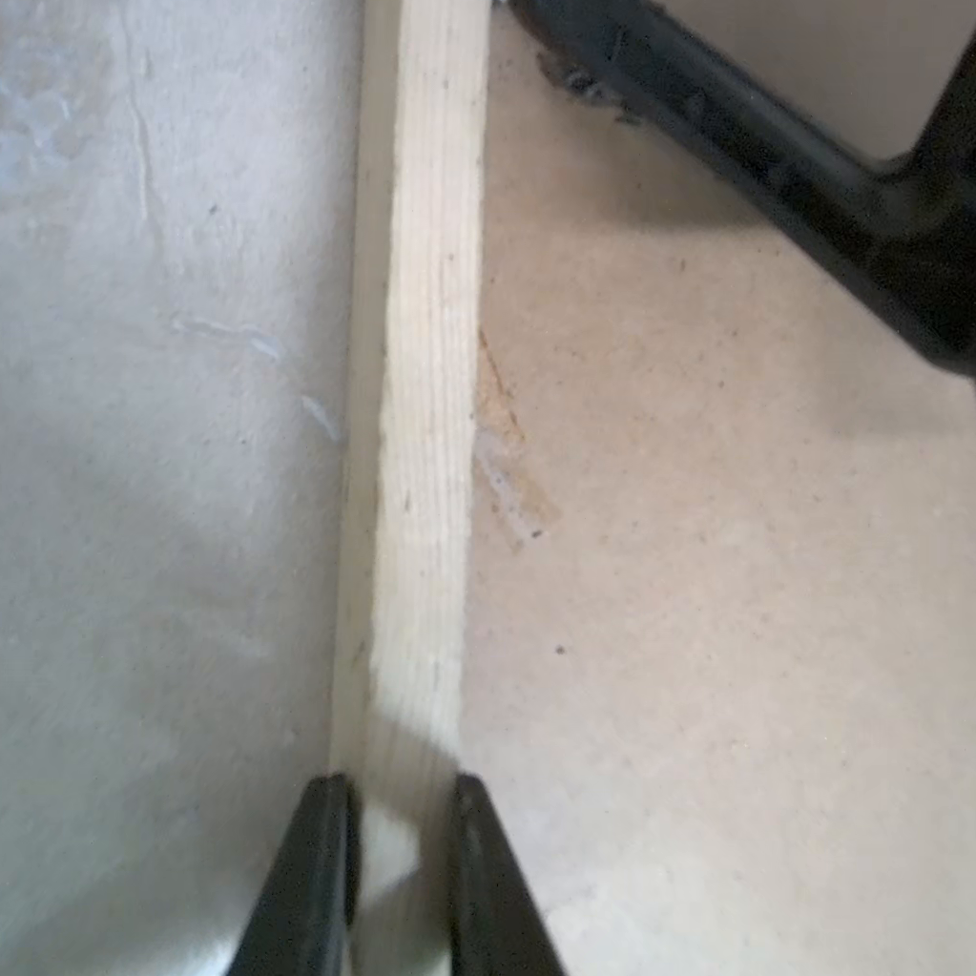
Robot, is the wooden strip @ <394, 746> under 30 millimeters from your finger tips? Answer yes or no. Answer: Yes.
